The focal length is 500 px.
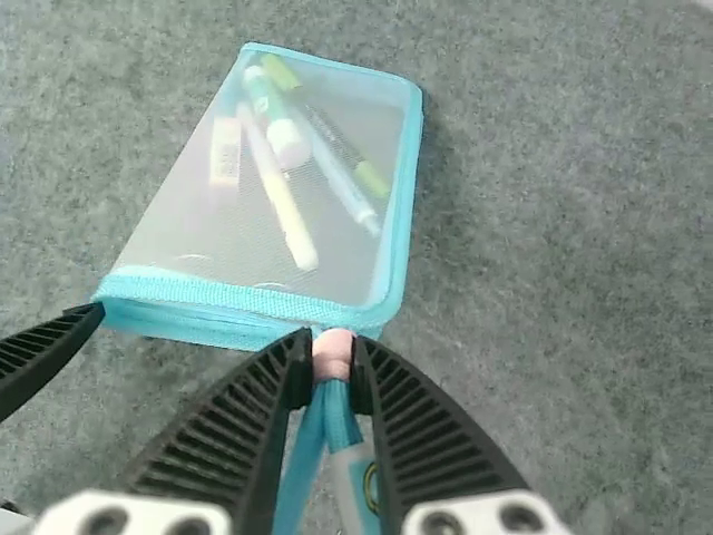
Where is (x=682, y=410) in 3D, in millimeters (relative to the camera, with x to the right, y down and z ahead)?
(197, 89, 314)

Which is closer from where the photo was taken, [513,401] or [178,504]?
[178,504]

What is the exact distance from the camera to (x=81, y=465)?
30.9 centimetres

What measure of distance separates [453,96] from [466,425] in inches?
12.65

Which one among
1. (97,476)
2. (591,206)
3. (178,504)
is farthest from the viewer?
(591,206)

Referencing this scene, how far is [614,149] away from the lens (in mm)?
362

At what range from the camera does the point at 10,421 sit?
12.34 inches

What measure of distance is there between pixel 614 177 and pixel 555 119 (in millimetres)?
60

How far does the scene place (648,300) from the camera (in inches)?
12.92

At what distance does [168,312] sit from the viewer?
0.227 metres

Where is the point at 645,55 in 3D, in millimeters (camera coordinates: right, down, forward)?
(210, -161, 380)

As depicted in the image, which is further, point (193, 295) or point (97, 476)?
point (97, 476)

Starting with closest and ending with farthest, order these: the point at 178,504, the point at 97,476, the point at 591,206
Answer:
the point at 178,504, the point at 97,476, the point at 591,206

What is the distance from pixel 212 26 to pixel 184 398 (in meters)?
0.276

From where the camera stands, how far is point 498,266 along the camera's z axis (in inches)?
13.08

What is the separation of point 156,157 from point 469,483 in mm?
342

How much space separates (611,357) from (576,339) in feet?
0.078

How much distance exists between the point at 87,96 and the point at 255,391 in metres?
0.354

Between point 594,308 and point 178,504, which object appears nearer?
point 178,504

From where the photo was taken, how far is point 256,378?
11.4 cm

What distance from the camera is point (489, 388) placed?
1.038ft

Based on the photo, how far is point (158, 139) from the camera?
1.193ft

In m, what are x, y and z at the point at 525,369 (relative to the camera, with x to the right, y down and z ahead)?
(0.100, 0.064, 0.319)
